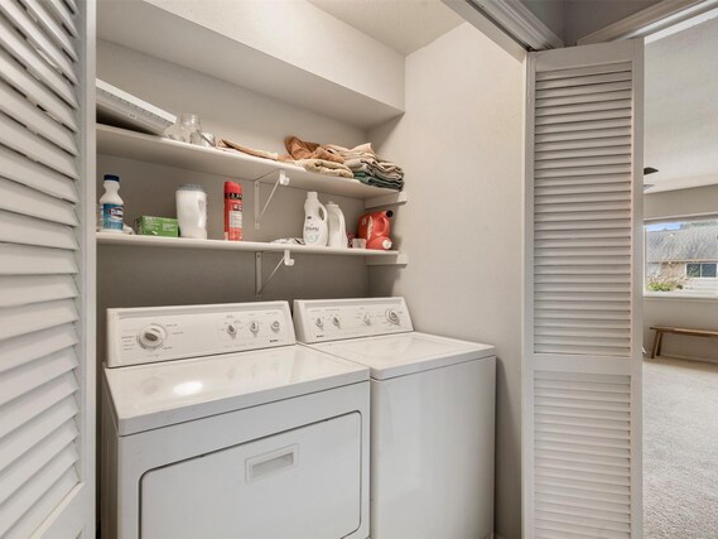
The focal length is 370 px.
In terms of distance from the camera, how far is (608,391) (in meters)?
1.35

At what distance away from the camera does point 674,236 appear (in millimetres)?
5562

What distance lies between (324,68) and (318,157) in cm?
42

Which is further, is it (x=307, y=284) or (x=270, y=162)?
(x=307, y=284)

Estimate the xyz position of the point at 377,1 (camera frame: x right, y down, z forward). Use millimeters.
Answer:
(93, -1281, 1770)

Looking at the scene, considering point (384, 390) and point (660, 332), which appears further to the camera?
point (660, 332)

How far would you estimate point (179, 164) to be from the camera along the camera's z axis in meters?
1.75

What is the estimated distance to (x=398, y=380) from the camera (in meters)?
1.36

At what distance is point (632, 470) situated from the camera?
4.29 ft

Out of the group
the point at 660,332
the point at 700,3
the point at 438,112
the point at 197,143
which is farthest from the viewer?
the point at 660,332

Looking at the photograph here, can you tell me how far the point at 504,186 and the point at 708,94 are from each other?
2.23m

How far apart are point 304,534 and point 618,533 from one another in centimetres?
116

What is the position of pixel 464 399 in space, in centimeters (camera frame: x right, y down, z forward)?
(46, 56, 158)

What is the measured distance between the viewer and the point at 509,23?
1.26m

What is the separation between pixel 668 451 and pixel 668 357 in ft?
12.4

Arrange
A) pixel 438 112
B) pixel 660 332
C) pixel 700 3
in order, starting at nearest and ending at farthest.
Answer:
pixel 700 3, pixel 438 112, pixel 660 332

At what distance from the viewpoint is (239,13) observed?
1585 millimetres

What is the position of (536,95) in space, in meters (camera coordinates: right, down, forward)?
(0.69, -0.68, 1.41)

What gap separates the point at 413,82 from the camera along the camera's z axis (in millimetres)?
2169

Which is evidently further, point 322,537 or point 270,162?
point 270,162

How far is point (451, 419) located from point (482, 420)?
22 centimetres

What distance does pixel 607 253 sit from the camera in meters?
1.33

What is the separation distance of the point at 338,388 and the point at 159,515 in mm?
563
